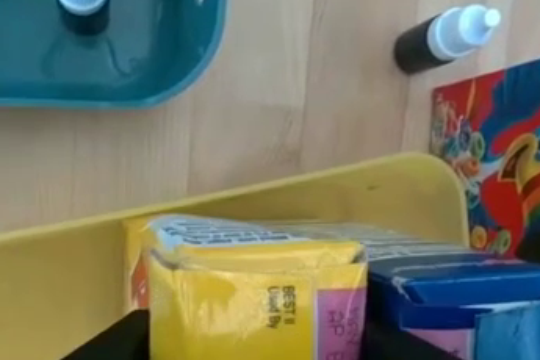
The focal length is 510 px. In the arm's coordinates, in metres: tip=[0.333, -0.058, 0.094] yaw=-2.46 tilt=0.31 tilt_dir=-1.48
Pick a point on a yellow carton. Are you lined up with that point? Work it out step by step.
Yellow carton: pixel (257, 288)
Spot straight below the gripper: (257, 335)
Gap right in the image ≈ -0.007 m
Gap up in the image ≈ 0.016 m
Image right, in the arm's axes = (cos(yaw), sin(yaw)) = (cos(-2.46), sin(-2.46)) = (-0.777, -0.630)
Image up, in the arm's axes = (-sin(yaw), cos(yaw)) = (0.630, -0.777)
Move = gap right * image right + gap up * image up = -0.007 * (-0.777, -0.630) + 0.016 * (0.630, -0.777) = (0.016, -0.008) m
New position = tip + move = (0.333, -0.058) + (0.016, -0.008) = (0.349, -0.066) m
Distance to move = sqrt(0.016^2 + (-0.008)^2) = 0.018 m
Lined up (within 0.02 m)? 0.018 < 0.02, so yes
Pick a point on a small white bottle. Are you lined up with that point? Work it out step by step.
Small white bottle: pixel (451, 33)
Spot straight below the gripper: (257, 335)
Gap right in the image ≈ 0.092 m
Gap up in the image ≈ 0.089 m
Image right, in the arm's axes = (cos(yaw), sin(yaw)) = (cos(-2.46), sin(-2.46)) = (-0.777, -0.630)
Image up, in the arm's axes = (-sin(yaw), cos(yaw)) = (0.630, -0.777)
Move = gap right * image right + gap up * image up = 0.092 * (-0.777, -0.630) + 0.089 * (0.630, -0.777) = (-0.015, -0.127) m
New position = tip + move = (0.333, -0.058) + (-0.015, -0.127) = (0.318, -0.185) m
Distance to move = sqrt((-0.015)^2 + (-0.127)^2) = 0.128 m
Lined up (within 0.02 m)? 0.128 >= 0.02, so no
